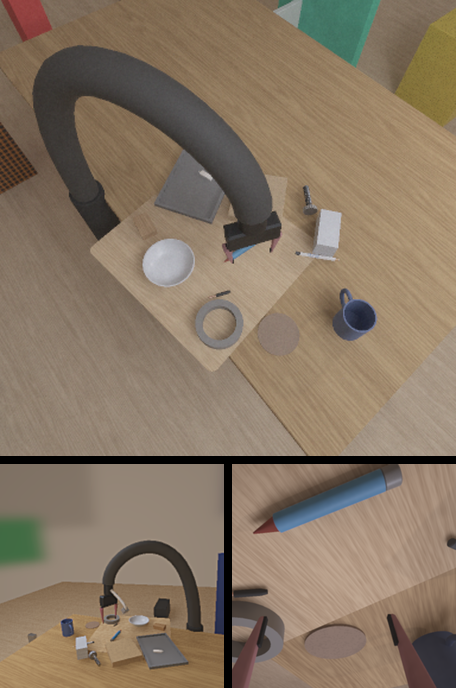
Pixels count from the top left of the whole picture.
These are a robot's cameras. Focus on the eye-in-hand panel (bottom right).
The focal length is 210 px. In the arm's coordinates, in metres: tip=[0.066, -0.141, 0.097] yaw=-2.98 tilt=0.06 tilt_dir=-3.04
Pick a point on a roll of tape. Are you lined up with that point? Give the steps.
Roll of tape: at (237, 618)
Spot straight below the gripper: (321, 555)
Gap right in the picture: about -0.095 m
Gap up in the picture: about -0.059 m
Picture right, in the arm's axes = (cos(yaw), sin(yaw)) = (cos(-2.98), sin(-2.98)) = (-0.987, -0.161)
Picture up, in the arm's axes = (-sin(yaw), cos(yaw)) = (0.161, -0.987)
Move = gap right * picture right + gap up * picture up = -0.095 * (-0.987, -0.161) + (-0.059) * (0.161, -0.987) = (0.084, 0.074) m
New position = tip + move = (0.066, -0.141) + (0.084, 0.074) = (0.150, -0.067) m
Distance to move = sqrt(0.084^2 + 0.074^2) = 0.112 m
Lined up (within 0.02 m)? 0.112 >= 0.02, so no
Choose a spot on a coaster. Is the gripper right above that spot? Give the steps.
Coaster: at (335, 641)
Spot straight below the gripper: (321, 555)
Gap right in the picture: about 0.014 m
Gap up in the picture: about -0.158 m
Picture right, in the arm's axes = (cos(yaw), sin(yaw)) = (cos(-2.98), sin(-2.98)) = (-0.987, -0.161)
Picture up, in the arm's axes = (-sin(yaw), cos(yaw)) = (0.161, -0.987)
Move = gap right * picture right + gap up * picture up = 0.014 * (-0.987, -0.161) + (-0.158) * (0.161, -0.987) = (-0.039, 0.154) m
New position = tip + move = (0.066, -0.141) + (-0.039, 0.154) = (0.027, 0.013) m
Distance to move = sqrt((-0.039)^2 + 0.154^2) = 0.159 m
Lined up (within 0.02 m)? 0.159 >= 0.02, so no
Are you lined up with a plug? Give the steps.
Plug: at (245, 593)
Spot straight below the gripper: (321, 555)
Gap right in the picture: about -0.084 m
Gap up in the picture: about -0.038 m
Picture right, in the arm's axes = (cos(yaw), sin(yaw)) = (cos(-2.98), sin(-2.98)) = (-0.987, -0.161)
Picture up, in the arm's axes = (-sin(yaw), cos(yaw)) = (0.161, -0.987)
Move = gap right * picture right + gap up * picture up = -0.084 * (-0.987, -0.161) + (-0.038) * (0.161, -0.987) = (0.077, 0.051) m
New position = tip + move = (0.066, -0.141) + (0.077, 0.051) = (0.143, -0.090) m
Distance to move = sqrt(0.077^2 + 0.051^2) = 0.092 m
Lined up (within 0.02 m)? 0.092 >= 0.02, so no
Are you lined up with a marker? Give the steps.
Marker: at (334, 499)
Spot straight below the gripper: (321, 555)
Gap right in the picture: about 0.011 m
Gap up in the picture: about 0.061 m
Picture right, in the arm's axes = (cos(yaw), sin(yaw)) = (cos(-2.98), sin(-2.98)) = (-0.987, -0.161)
Picture up, in the arm's axes = (-sin(yaw), cos(yaw)) = (0.161, -0.987)
Move = gap right * picture right + gap up * picture up = 0.011 * (-0.987, -0.161) + 0.061 * (0.161, -0.987) = (-0.001, -0.062) m
New position = tip + move = (0.066, -0.141) + (-0.001, -0.062) = (0.065, -0.203) m
Distance to move = sqrt((-0.001)^2 + (-0.062)^2) = 0.062 m
Lined up (within 0.02 m)? 0.062 >= 0.02, so no
